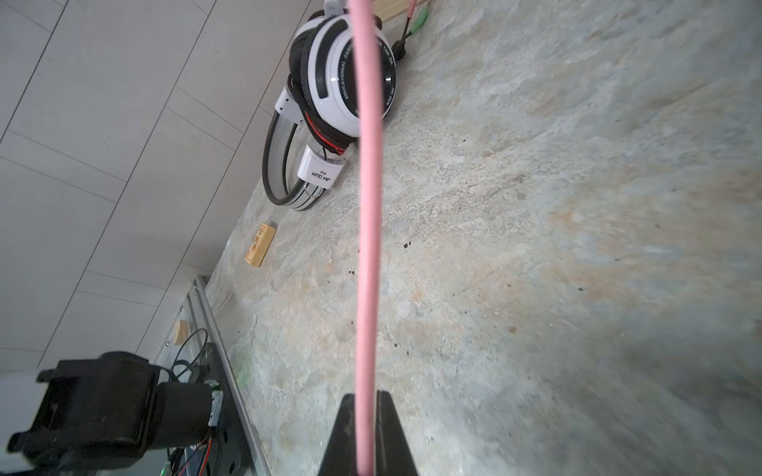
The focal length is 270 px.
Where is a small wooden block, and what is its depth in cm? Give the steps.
Position in the image: (266, 232)
Edges: (250, 264), (269, 225)
Apparent size = sqrt((269 - 250)^2 + (264 - 225)^2) = 43 px
Actual size ≈ 5.9 cm
Depth = focal length * actual size / apparent size = 270 * 5.9 / 43 = 37.0 cm
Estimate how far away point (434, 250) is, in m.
0.206
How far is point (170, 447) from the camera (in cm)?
28.3
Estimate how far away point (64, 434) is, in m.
0.216
